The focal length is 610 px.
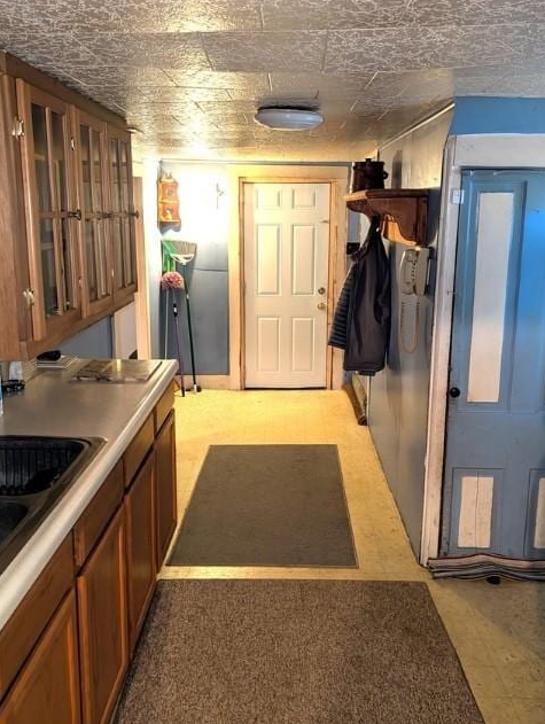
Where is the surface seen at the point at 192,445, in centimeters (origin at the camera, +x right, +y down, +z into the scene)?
(-57, 59, 438)

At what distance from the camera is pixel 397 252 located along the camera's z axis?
143 inches

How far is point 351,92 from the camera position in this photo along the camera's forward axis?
85.4 inches

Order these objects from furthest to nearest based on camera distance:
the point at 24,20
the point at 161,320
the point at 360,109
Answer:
the point at 161,320, the point at 360,109, the point at 24,20

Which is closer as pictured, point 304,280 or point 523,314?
point 523,314

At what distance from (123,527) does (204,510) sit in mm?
1420

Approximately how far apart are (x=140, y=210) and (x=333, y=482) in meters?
2.49

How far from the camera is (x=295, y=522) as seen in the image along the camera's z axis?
132 inches

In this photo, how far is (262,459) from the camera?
4.18 m

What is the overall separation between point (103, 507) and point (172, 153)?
11.2ft

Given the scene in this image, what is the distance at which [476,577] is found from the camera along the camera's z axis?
9.35 feet

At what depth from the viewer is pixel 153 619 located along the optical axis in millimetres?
2568

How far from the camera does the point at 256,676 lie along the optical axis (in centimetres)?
227

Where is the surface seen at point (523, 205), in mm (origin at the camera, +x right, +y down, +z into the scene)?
(1041, -647, 2517)

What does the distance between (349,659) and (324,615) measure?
26cm

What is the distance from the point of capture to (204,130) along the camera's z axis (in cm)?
322

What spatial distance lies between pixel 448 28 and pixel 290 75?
0.59 meters

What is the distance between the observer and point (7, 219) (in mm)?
1674

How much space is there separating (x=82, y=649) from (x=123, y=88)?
1.78m

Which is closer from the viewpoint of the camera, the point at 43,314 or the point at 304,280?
the point at 43,314

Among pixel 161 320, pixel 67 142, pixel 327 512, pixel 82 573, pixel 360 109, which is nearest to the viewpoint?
pixel 82 573

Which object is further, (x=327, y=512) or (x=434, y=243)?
(x=327, y=512)

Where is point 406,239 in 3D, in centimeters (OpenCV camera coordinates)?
(65, -59, 295)
